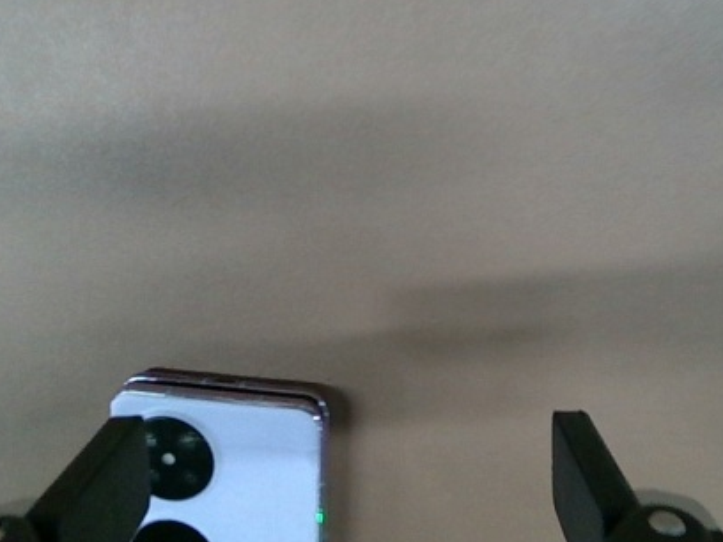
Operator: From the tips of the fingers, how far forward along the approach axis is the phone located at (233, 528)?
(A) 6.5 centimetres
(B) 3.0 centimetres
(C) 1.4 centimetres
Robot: A
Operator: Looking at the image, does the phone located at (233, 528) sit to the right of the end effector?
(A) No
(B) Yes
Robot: A
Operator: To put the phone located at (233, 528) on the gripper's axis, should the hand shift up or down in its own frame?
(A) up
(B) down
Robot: B
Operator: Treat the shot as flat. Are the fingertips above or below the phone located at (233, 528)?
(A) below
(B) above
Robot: B
